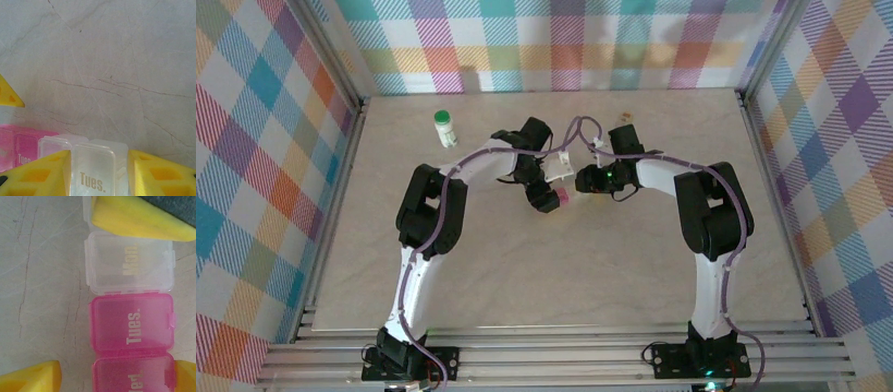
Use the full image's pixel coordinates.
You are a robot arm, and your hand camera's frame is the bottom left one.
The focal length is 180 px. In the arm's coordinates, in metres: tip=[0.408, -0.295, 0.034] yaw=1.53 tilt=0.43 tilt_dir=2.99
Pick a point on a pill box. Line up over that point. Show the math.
Pill box: pixel (130, 329)
Going straight down, the gripper lands at: (116, 369)
Gap right in the image ≈ 0.006 m
Gap up in the image ≈ 0.023 m
Image right, in the arm's axes = (cos(yaw), sin(yaw)) = (cos(1.53), sin(1.53)) = (0.041, 0.999)
Image up, in the arm's axes = (-sin(yaw), cos(yaw)) = (-0.999, 0.041)
Move = gap right * image right + gap up * image up = 0.006 * (0.041, 0.999) + 0.023 * (-0.999, 0.041) = (-0.023, 0.007) m
Target = tip + move = (0.408, -0.295) + (-0.023, 0.007) = (0.385, -0.288) m
Distance to move = sqrt((-0.023)^2 + 0.007^2) = 0.024 m
Lined up already (within 0.02 m)? 0.024 >= 0.02, so no
